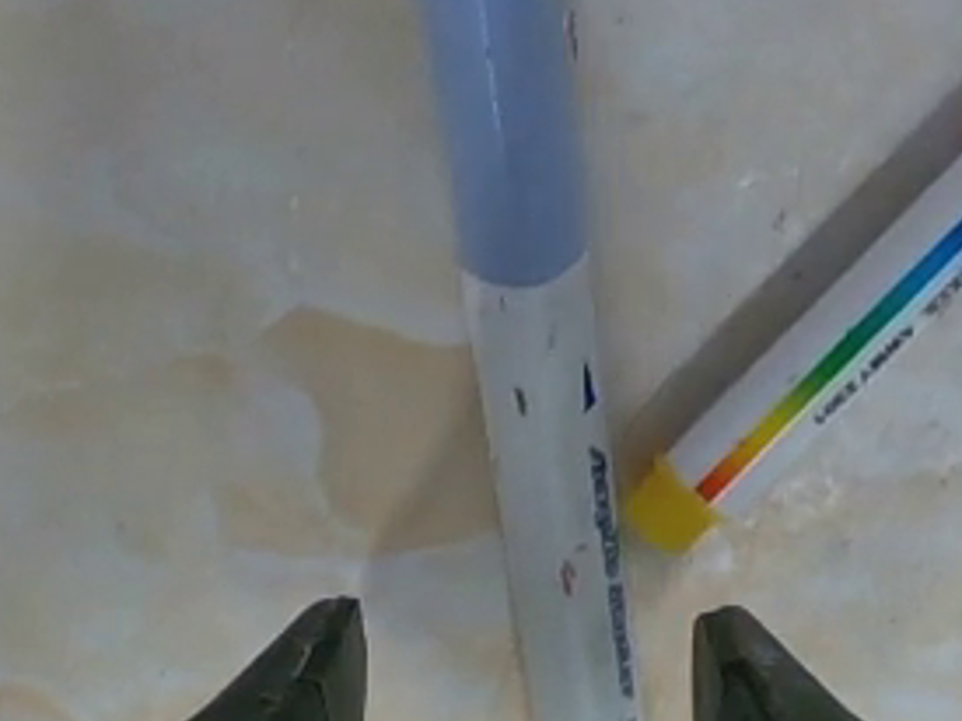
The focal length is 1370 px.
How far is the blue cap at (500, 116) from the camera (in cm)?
13.4
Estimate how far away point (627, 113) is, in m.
0.136
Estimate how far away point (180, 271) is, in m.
0.140
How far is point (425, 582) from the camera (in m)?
0.158
